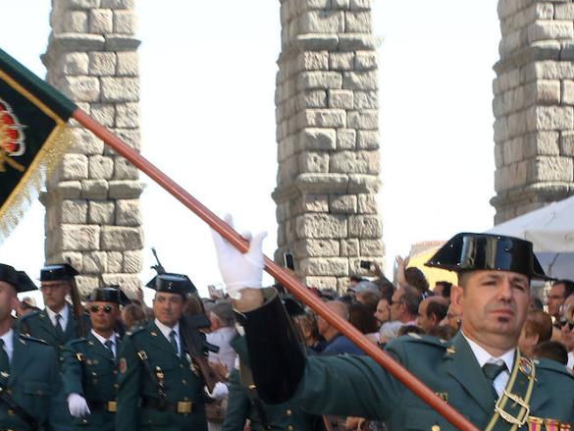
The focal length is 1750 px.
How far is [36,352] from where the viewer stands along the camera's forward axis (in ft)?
24.8

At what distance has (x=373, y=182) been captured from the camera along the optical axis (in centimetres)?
2207

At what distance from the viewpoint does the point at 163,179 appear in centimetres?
488

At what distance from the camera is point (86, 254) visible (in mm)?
21861

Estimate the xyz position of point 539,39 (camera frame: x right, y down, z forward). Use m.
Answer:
(3.02, -2.10, 21.29)

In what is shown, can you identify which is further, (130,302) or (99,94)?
(99,94)

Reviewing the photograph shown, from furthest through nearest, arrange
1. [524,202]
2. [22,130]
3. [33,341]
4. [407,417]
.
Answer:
[524,202] → [33,341] → [22,130] → [407,417]

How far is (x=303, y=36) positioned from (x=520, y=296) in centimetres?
1708

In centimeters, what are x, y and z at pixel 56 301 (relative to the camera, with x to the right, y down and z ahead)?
(-173, 65, 1303)

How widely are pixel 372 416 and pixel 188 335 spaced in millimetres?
5638

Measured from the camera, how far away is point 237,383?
932cm

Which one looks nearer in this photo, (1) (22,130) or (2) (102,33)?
(1) (22,130)

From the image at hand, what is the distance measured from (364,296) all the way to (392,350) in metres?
8.18

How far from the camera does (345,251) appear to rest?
21890 millimetres

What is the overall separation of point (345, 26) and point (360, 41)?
272 millimetres

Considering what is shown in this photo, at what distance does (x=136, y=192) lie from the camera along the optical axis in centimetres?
2192

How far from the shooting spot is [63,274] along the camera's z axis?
13122 millimetres

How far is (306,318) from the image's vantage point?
10.6 metres

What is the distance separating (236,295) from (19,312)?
8.89 m

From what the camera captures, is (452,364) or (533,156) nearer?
(452,364)

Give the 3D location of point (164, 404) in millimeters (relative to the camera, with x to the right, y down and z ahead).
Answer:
(-735, 1136, 10427)

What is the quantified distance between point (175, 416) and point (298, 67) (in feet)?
39.8

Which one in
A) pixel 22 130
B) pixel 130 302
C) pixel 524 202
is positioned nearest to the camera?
pixel 22 130
